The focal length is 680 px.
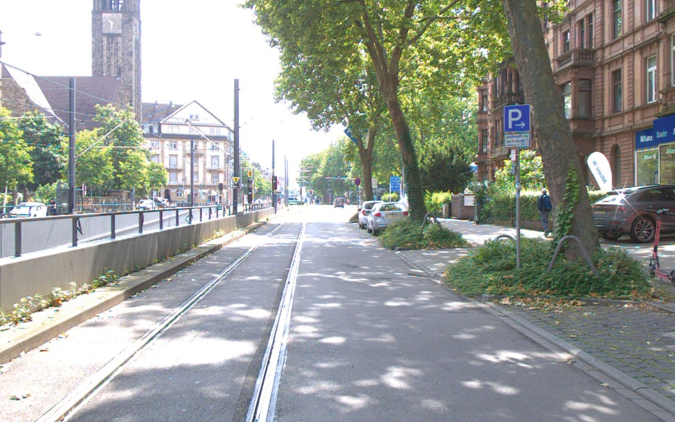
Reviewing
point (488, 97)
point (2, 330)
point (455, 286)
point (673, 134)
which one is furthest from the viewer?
point (488, 97)

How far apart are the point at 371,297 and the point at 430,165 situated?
48.8 meters

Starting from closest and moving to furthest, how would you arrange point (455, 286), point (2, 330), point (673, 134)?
1. point (2, 330)
2. point (455, 286)
3. point (673, 134)

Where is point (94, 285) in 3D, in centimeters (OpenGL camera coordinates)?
(-377, -110, -1055)

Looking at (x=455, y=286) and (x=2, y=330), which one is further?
(x=455, y=286)

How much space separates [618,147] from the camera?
37.0 metres

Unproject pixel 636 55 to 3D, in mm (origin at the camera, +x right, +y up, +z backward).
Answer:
(14860, 7365, -34067)

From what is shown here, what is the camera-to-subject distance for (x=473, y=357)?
6895 mm

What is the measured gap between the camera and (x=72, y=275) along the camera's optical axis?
31.4ft

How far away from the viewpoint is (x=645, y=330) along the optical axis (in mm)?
8076

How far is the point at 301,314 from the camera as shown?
9.24m

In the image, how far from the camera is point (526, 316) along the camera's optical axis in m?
9.15

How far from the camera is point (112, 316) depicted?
895 cm

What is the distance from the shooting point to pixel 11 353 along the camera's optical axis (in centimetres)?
633

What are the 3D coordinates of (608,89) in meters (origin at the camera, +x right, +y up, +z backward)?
(14.73, 6.30, -37.27)

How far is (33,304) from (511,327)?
5.79m

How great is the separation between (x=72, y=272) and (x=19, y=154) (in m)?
41.4

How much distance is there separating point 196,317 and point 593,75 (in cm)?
3488

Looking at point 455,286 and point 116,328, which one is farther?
point 455,286

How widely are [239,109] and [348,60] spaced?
7717 mm

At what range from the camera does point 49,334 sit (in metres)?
7.31

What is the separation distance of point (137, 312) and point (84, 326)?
1.14 m

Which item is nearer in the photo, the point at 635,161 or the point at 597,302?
the point at 597,302
